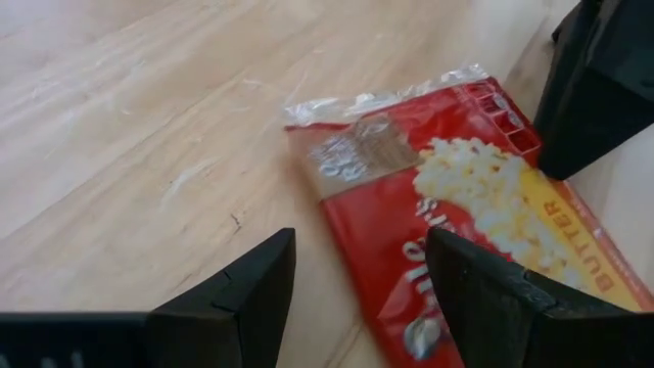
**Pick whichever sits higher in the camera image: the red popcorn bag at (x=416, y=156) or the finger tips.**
In the camera image, the red popcorn bag at (x=416, y=156) appears higher than the finger tips.

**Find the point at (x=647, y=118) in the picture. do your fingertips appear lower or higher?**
In the picture, the fingertips appear lower than the point at (x=647, y=118).

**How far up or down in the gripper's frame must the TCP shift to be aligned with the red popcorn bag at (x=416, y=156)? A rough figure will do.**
The gripper should go 0.02 m up.

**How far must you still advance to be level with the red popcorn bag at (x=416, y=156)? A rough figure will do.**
0.03 m or so.

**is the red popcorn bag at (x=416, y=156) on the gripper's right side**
yes

